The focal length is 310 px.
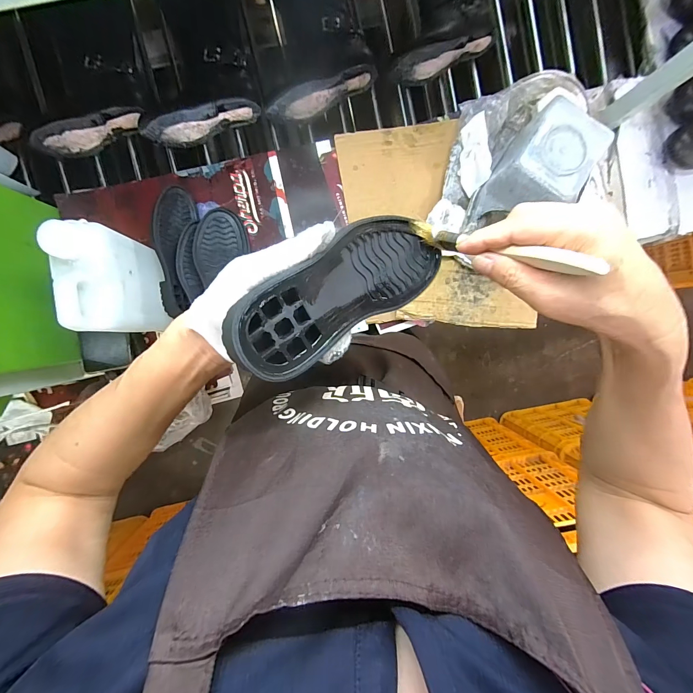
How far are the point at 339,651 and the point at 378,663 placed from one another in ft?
0.055

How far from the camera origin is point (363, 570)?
0.451 feet

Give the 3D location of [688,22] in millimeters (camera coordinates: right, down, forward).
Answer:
(584, -552, 533)

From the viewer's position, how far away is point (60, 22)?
0.538 metres

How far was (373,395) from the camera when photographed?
0.917 feet

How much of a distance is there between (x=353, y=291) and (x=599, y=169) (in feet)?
2.060

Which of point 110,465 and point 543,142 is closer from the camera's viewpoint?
point 110,465

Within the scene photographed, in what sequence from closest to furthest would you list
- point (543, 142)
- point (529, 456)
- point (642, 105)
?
point (543, 142) → point (642, 105) → point (529, 456)

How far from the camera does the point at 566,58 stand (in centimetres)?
58.8

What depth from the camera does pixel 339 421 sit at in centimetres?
22.7

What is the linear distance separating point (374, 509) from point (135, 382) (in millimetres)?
206

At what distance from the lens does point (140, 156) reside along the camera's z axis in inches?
22.87

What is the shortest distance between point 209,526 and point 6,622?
0.100m

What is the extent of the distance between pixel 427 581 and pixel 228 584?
9.4 centimetres

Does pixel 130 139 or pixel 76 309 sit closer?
pixel 76 309

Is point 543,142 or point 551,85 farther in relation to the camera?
point 551,85

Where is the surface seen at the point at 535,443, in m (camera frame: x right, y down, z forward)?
(0.667, 0.343, 1.102)

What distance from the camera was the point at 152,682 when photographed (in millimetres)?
118

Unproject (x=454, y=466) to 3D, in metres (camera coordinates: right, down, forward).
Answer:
(0.066, 0.073, 0.189)

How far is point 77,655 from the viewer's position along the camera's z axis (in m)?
0.134

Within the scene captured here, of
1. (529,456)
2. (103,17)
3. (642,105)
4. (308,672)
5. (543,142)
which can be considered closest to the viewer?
(308,672)

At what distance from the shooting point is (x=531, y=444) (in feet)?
3.507

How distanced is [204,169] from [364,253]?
44.2 centimetres
